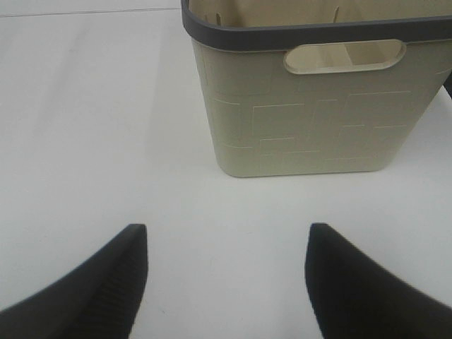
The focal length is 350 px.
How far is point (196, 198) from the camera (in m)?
0.404
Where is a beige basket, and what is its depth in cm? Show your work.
Position in the image: (311, 99)
Edges: (201, 88), (438, 88)
Span in the image = 438 - 201 = 237 px
True span: about 20.4 cm
Depth = focal length * true span / span in the image = 350 * 20.4 / 237 = 30.1 cm
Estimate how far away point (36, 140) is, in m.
0.467
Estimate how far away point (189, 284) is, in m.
0.343
